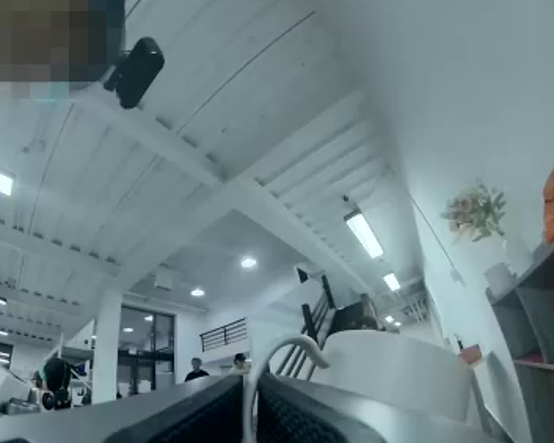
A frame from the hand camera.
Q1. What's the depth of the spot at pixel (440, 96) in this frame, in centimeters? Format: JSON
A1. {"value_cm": 69.0}

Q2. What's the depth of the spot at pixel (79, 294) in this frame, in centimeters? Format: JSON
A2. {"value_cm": 310.5}

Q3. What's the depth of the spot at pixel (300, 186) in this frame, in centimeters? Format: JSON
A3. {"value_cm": 243.1}

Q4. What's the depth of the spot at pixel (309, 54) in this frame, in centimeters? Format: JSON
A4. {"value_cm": 146.1}

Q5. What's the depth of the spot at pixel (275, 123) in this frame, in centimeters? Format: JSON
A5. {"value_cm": 182.3}

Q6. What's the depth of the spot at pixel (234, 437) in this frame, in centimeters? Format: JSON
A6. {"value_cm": 8.0}

